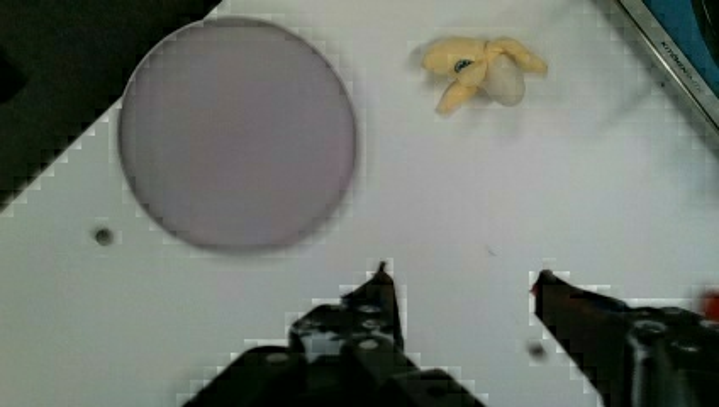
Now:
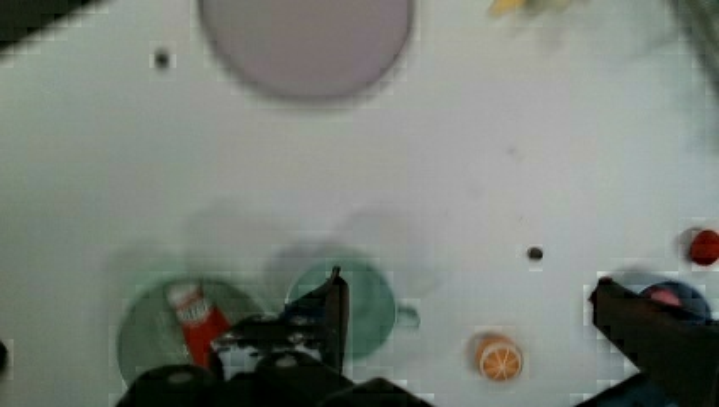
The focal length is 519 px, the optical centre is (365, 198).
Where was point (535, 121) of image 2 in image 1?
out of view
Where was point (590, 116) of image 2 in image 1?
out of view
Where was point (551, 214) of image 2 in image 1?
[570, 23]
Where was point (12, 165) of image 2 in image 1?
out of view
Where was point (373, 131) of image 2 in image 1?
out of view
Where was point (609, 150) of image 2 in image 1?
out of view
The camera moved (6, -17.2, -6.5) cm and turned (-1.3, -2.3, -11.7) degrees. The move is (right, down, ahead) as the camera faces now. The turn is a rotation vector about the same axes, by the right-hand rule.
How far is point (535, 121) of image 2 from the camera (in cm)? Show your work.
Same point in image 1: out of view, so can't triangulate
Depth by eye ≈ 62.8 cm
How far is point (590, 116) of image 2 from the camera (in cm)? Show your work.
Same point in image 1: out of view, so can't triangulate
Depth by eye ≈ 62.4 cm
